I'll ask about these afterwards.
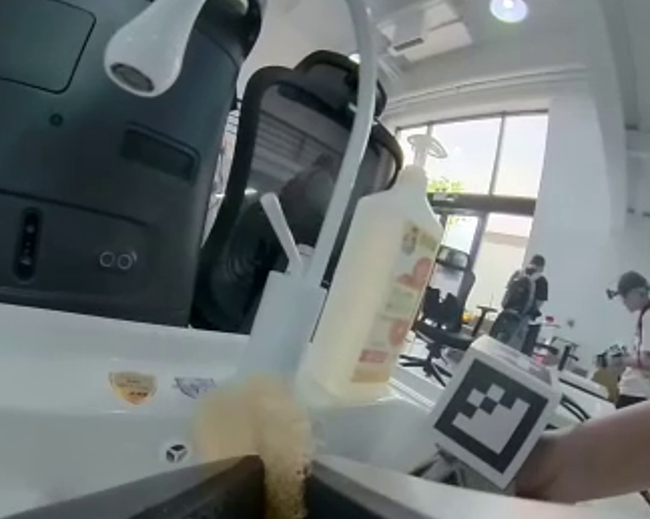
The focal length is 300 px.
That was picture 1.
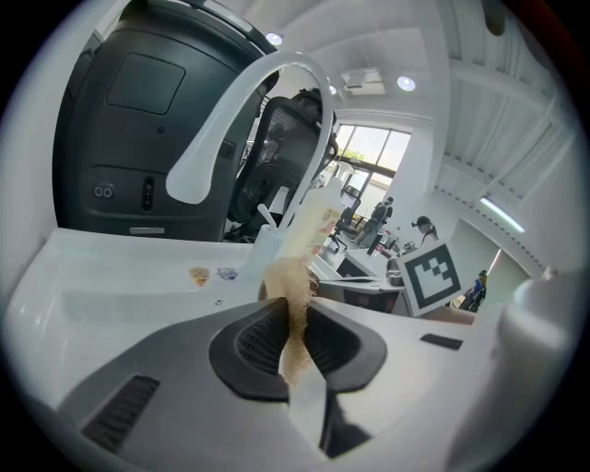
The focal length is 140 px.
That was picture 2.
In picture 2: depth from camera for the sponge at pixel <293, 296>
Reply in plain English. It's about 0.096 meters away.
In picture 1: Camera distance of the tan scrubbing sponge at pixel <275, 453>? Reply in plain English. It's roughly 0.085 meters from the lens.
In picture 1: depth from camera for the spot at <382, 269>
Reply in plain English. About 0.306 meters.
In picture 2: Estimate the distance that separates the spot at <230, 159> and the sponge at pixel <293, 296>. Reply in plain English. Somewhere around 0.431 meters.
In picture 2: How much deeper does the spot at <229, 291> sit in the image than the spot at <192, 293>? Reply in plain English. The spot at <229, 291> is farther by 0.047 meters.
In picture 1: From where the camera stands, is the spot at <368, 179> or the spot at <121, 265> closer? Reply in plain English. The spot at <121, 265>, I think.
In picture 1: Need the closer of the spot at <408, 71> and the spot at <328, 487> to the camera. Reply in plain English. Pretty sure it's the spot at <328, 487>.
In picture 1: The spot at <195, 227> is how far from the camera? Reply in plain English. Around 0.468 meters.
